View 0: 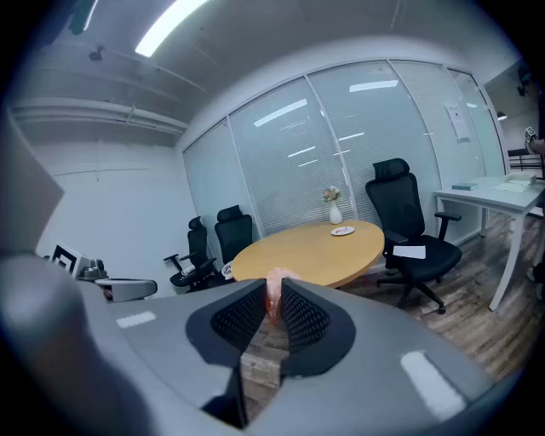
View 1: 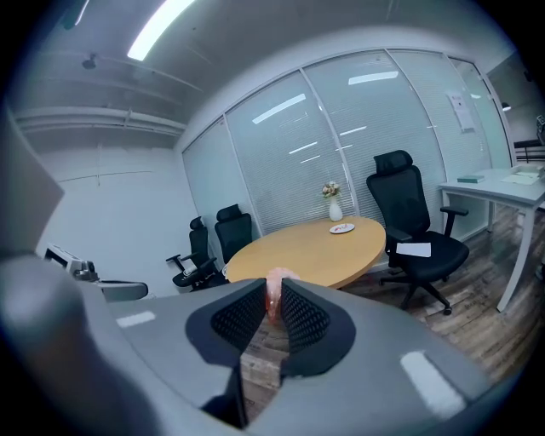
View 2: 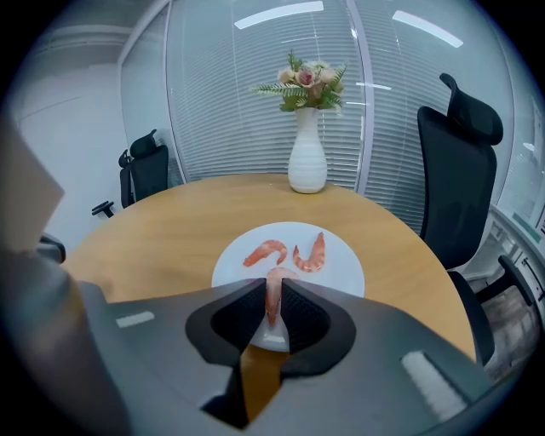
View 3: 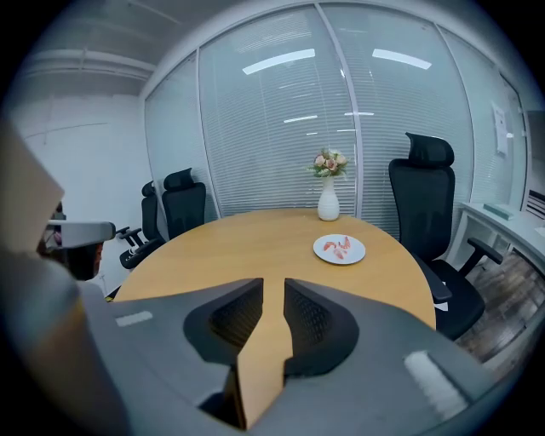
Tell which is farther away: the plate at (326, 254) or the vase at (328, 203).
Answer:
the vase
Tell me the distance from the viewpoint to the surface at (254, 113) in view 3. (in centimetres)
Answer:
71cm
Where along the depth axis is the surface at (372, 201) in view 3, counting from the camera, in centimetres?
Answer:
67cm
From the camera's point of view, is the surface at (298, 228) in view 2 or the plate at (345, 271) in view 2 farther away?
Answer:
the surface at (298, 228) in view 2
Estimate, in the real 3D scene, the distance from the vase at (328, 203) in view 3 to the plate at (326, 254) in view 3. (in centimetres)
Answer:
27cm
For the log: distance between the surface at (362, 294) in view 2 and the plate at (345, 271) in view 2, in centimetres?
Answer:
3cm
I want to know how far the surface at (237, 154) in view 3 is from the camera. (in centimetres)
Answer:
85cm
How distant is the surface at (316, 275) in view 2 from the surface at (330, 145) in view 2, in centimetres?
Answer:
50cm
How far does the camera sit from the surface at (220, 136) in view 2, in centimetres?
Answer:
57cm
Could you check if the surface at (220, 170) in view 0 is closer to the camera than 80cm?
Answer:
no
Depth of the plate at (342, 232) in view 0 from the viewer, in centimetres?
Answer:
77cm
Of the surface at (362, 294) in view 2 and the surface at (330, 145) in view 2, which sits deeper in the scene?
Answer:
the surface at (330, 145) in view 2
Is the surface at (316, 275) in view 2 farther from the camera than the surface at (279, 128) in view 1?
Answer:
no
